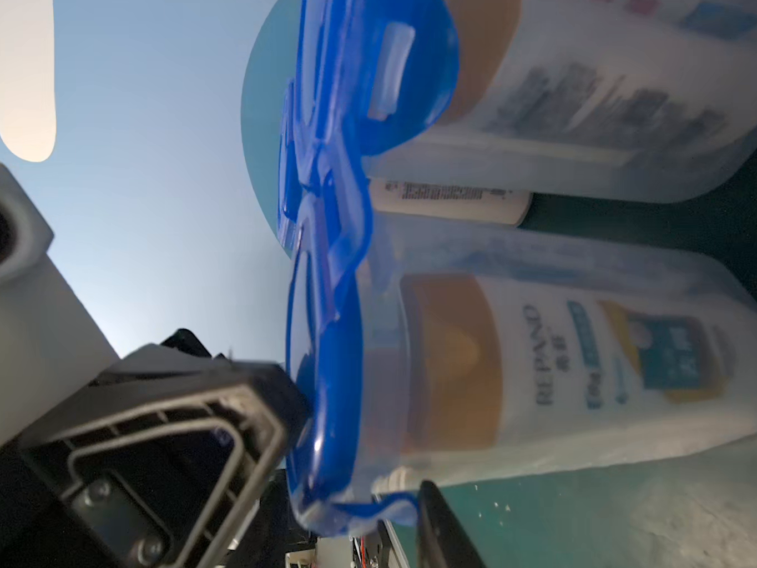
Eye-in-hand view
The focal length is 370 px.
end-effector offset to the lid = 0.6 centimeters right, then 9.0 centimeters up, then 2.8 centimeters forward
